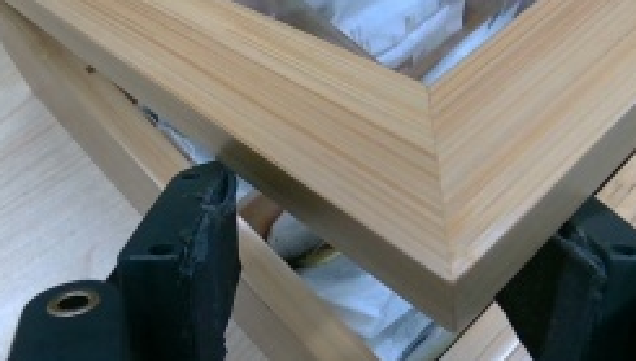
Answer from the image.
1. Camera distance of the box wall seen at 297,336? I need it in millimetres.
Its depth is about 141 mm.
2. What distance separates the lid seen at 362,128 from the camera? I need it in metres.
It's 0.090 m away.
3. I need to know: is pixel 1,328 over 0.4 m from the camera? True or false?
false
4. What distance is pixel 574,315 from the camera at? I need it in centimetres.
About 8.0 cm from the camera.
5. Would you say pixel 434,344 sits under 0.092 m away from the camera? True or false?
false
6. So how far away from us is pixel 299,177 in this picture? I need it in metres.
Approximately 0.086 m.
